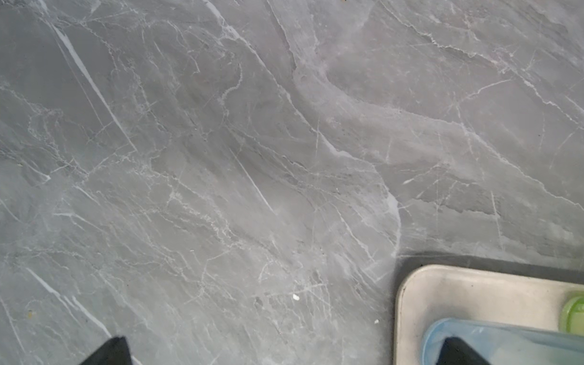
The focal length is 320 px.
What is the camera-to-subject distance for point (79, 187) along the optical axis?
0.852 feet

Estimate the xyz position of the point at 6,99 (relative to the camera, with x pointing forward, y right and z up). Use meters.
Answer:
(0.265, -0.241, 0.066)

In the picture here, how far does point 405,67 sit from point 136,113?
25.9cm

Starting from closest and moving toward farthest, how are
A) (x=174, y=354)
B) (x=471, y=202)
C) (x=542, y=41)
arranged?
(x=174, y=354) < (x=471, y=202) < (x=542, y=41)

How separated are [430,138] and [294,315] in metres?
0.20

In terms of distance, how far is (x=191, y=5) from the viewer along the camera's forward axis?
0.999 feet

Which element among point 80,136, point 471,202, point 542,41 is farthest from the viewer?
point 542,41

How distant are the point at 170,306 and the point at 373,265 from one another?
0.17 metres

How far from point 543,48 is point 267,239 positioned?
354mm

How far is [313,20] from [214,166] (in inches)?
6.70

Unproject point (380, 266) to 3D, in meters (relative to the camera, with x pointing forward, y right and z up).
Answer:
(0.280, 0.076, -0.068)

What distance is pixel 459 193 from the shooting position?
0.30 metres

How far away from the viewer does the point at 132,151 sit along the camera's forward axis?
0.27 m

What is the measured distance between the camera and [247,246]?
26.8cm

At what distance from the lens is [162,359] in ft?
0.80

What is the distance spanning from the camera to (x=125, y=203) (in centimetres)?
26.2

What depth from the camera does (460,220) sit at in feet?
0.98

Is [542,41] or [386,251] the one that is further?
[542,41]

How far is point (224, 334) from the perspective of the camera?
0.831 ft

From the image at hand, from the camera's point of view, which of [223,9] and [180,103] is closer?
[180,103]

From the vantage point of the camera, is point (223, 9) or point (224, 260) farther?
point (223, 9)

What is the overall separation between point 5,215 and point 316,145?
0.843ft

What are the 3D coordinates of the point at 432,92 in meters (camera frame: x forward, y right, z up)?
(0.320, 0.140, 0.084)
